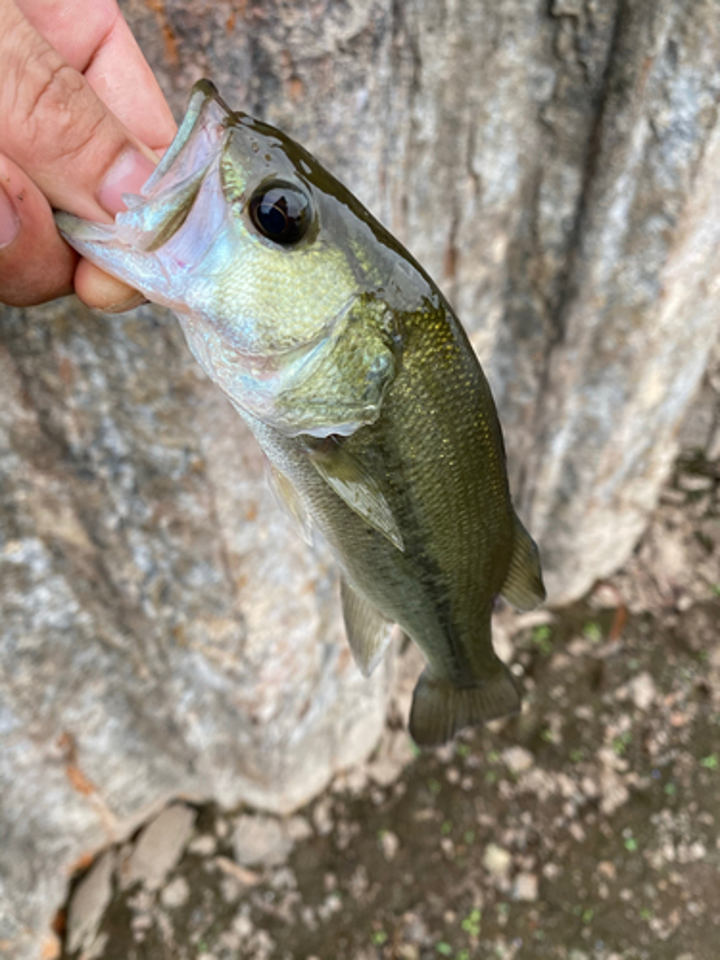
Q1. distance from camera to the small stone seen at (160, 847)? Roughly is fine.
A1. Approx. 59 centimeters.

